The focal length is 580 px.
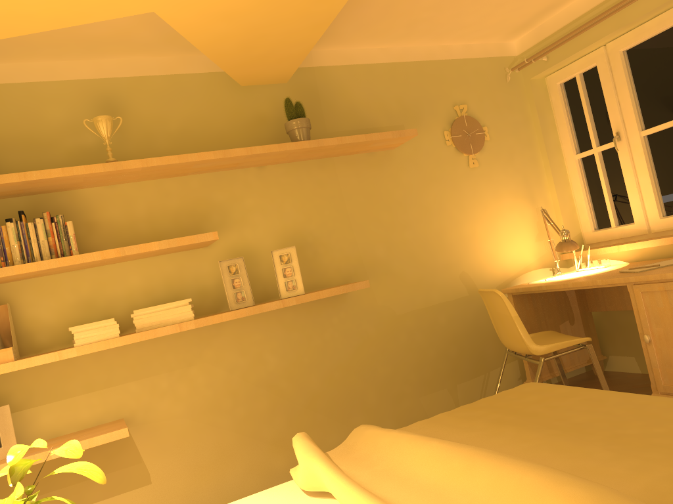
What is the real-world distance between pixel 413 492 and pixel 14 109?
2.57 metres

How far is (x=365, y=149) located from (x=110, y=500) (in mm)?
2312

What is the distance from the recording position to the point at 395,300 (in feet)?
11.7

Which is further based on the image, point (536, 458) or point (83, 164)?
point (83, 164)

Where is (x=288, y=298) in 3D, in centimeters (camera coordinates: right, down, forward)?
(-24, 24, 297)

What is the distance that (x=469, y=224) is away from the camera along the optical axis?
12.6 ft

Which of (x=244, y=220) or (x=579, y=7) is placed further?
(x=579, y=7)

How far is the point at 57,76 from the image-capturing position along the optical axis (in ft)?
9.65

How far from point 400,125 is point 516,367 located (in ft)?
5.77

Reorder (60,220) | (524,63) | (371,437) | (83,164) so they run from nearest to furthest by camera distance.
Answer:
1. (371,437)
2. (60,220)
3. (83,164)
4. (524,63)

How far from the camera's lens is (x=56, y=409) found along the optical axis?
2.76m

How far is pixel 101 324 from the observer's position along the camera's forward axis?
263 centimetres

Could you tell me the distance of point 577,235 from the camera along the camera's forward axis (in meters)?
4.13

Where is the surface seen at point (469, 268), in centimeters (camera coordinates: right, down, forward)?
(87, 11, 380)

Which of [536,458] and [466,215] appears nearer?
[536,458]

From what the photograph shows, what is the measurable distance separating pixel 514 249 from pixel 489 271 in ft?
0.87

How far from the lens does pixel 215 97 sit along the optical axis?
10.7 feet

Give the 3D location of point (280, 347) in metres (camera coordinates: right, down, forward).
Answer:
(-0.31, 0.53, 3.23)

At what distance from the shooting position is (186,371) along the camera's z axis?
3.01m

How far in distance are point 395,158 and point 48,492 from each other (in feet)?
8.55

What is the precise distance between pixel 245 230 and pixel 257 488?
139 centimetres

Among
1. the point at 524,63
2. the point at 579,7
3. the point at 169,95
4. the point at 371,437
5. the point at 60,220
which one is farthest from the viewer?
the point at 524,63

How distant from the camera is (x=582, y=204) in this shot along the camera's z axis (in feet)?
13.4
